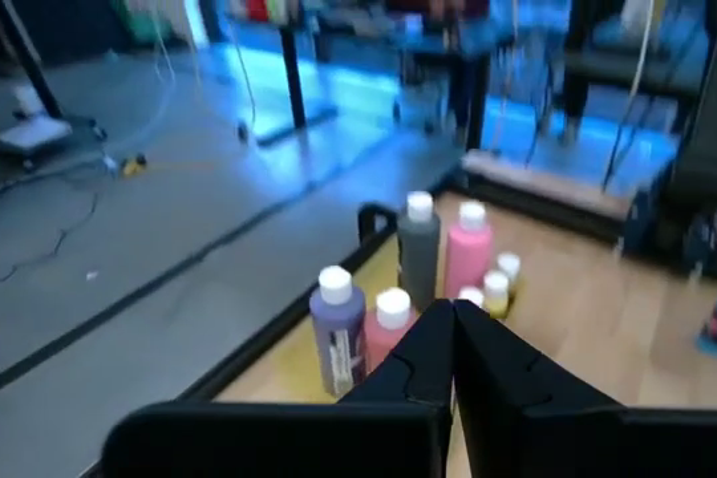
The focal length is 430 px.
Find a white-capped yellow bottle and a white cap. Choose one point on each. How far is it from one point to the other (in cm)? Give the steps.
White-capped yellow bottle: at (494, 278), depth: about 46.5 cm
White cap: at (335, 278), depth: about 36.9 cm
Difference in the image plane: about 15.6 cm
Depth difference = 46.5 - 36.9 = 9.6 cm
Straight-line distance = sqrt(difference in the image plane^2 + depth difference^2) = sqrt(15.6^2 + 9.6^2) = 18.3 cm
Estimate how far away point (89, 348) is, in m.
1.531
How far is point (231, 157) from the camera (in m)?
2.725
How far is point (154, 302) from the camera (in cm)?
171.6
